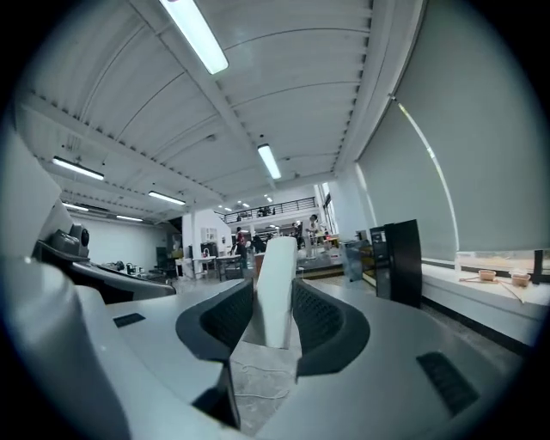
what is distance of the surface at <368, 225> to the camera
around 239.0 centimeters

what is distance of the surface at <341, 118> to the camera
around 176.9 centimeters

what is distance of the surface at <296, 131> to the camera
around 202.6 centimeters

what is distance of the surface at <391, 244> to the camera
around 96.9 centimeters

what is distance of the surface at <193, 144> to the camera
around 187.0 centimeters

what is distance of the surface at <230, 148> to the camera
around 219.1 centimeters

